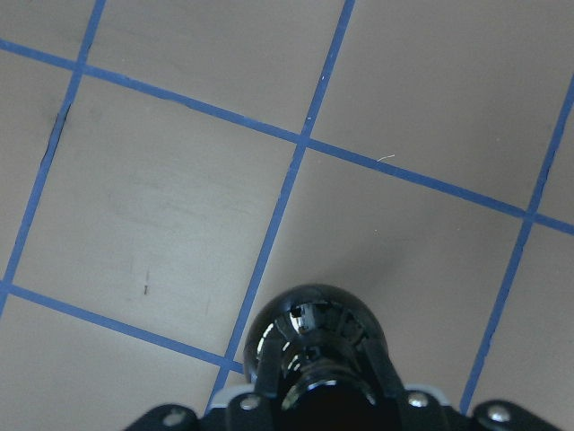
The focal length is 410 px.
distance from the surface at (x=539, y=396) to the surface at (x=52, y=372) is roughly 49.6 cm
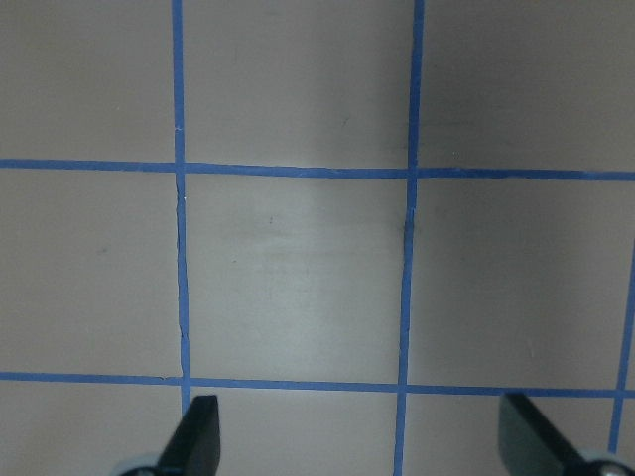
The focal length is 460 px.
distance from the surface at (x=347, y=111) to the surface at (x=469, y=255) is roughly 19.7 cm
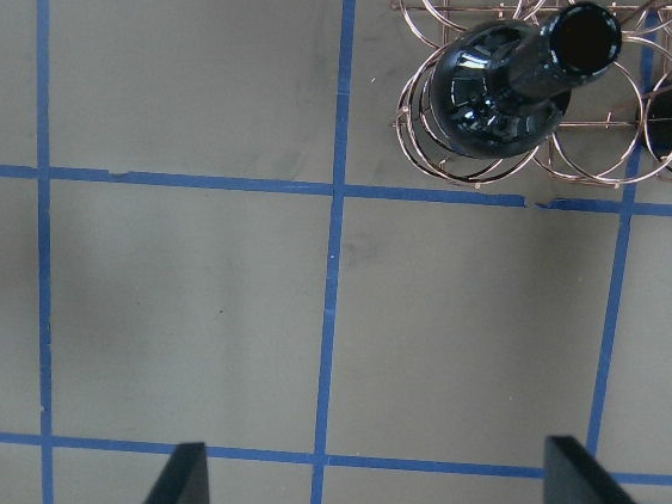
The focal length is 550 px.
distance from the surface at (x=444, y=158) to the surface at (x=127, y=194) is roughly 26.3 cm
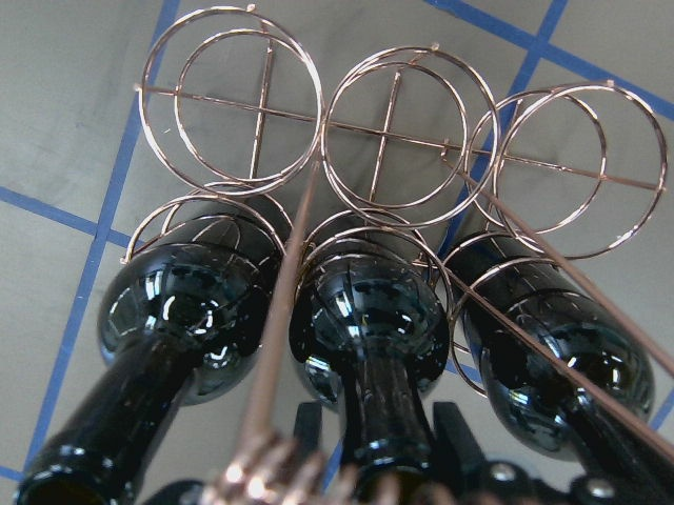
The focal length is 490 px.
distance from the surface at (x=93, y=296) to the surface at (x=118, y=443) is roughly 27.8 cm
